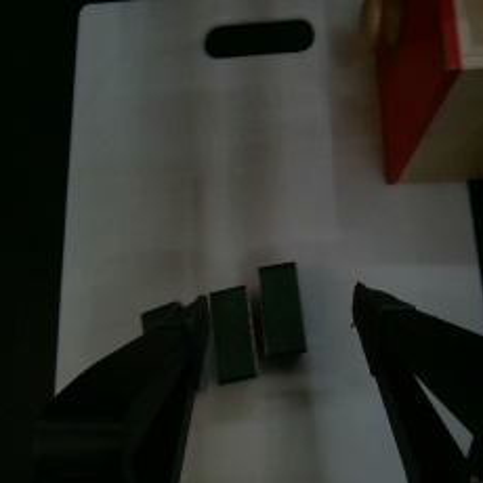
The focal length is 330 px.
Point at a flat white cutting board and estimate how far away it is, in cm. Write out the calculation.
Position in the image: (145, 129)
Opposite edges: (64, 268), (477, 268)
Size in the image = 477 − 64 = 413 px
Real size ≈ 27.1 cm
Distance from the camera = focal length × real size ÷ size in the image = 330 × 27.1 ÷ 413 = 21.7 cm
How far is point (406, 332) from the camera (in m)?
0.102
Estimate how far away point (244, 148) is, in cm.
22.7
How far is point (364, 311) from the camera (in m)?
0.133
